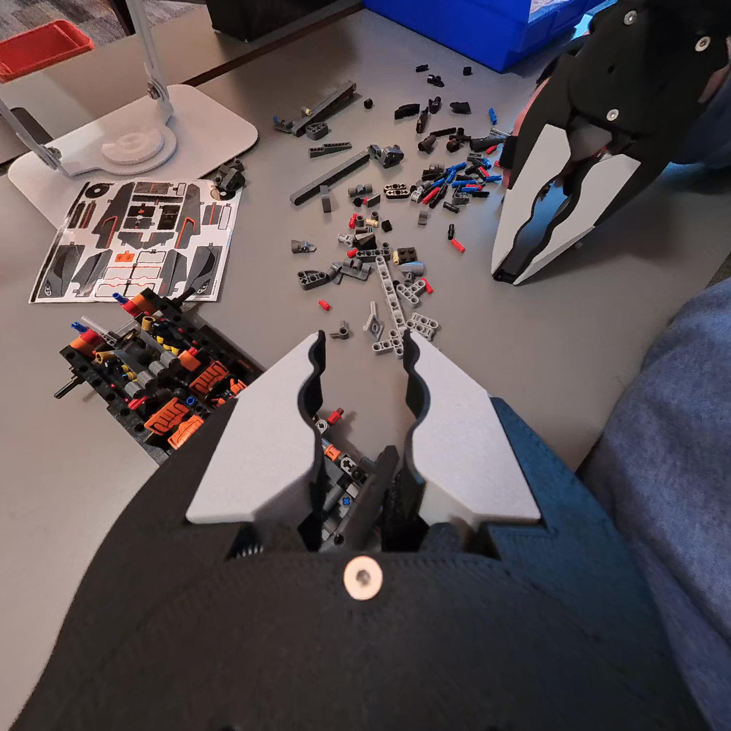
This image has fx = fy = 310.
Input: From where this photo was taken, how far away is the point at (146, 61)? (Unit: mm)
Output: ~317mm.
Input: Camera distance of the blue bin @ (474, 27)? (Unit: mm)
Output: ~383mm.
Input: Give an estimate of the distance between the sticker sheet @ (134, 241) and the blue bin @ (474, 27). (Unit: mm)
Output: ~476mm.
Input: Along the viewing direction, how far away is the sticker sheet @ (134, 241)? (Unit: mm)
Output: ~285mm.
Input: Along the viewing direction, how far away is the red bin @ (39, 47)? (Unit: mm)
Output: ~1456mm.
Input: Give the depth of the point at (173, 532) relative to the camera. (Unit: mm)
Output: ~59mm.
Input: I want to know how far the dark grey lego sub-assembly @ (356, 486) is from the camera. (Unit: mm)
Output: ~188mm.
